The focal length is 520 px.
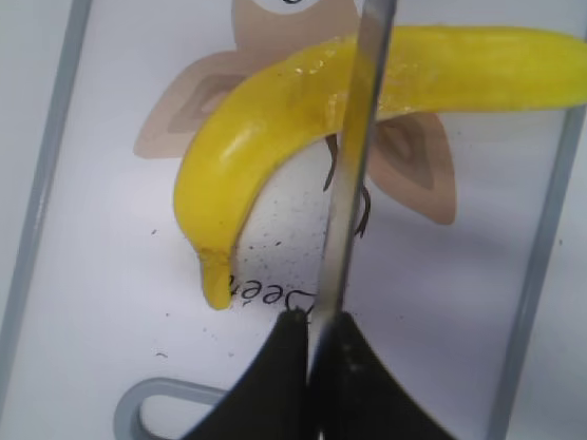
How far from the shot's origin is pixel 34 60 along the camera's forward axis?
22.3 centimetres

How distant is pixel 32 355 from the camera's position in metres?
0.229

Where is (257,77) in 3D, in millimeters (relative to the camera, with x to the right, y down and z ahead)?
(-13, -53, 191)

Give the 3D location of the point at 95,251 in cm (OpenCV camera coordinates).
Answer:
(-8.5, 1.4, 22.5)

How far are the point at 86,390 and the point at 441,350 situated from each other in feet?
0.511

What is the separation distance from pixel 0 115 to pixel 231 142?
108mm

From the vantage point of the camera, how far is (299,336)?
0.338 ft

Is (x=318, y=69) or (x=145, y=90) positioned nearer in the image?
(x=318, y=69)

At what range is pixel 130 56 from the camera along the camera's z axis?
0.722 feet

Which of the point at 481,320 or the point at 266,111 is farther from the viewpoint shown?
the point at 481,320

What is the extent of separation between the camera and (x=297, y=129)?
7.60 inches

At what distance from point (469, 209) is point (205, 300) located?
121mm

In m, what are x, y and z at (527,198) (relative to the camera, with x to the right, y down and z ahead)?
(0.101, -0.009, 0.223)

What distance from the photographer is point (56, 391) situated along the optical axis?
230 millimetres

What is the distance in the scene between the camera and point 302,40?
21.9cm

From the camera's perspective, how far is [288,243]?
22.4 cm

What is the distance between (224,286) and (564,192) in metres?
0.153

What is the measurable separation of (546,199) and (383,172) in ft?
0.235

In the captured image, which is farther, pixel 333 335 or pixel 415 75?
pixel 415 75

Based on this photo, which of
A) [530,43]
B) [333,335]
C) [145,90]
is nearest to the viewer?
[333,335]

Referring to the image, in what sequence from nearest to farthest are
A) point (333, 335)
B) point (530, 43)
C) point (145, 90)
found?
1. point (333, 335)
2. point (530, 43)
3. point (145, 90)

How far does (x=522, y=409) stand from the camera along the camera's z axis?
0.235 metres

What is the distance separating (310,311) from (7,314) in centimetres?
13.0
